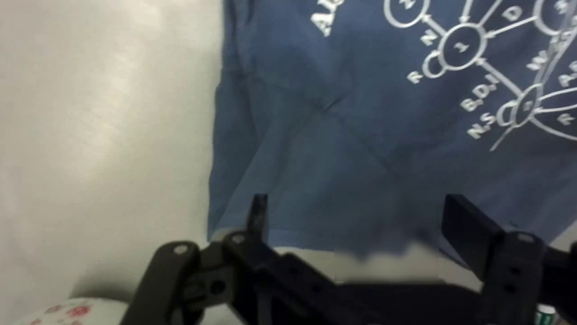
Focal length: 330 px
1. Say how much deeper the surface at 513,218 sits than the surface at 461,42. In centimeters, please.
4.1
2. Camera distance of the surface at 536,198? In centimeters, please.
25.1
3. How far is the surface at 429,161 from where the picture was taken? In centimeters, please.
25.0
4. Let me know the depth of the surface at 493,219. In centimeters, please.
25.9
5. Where along the depth axis is the surface at 500,185, counting from the camera? In centimeters, please.
25.1
6. How far is the surface at 332,137 from where the picture was taken? In centimeters, please.
24.6
7. Between the surface at 461,42 and the surface at 500,185, how far is it? In centimeters, please.
11.2
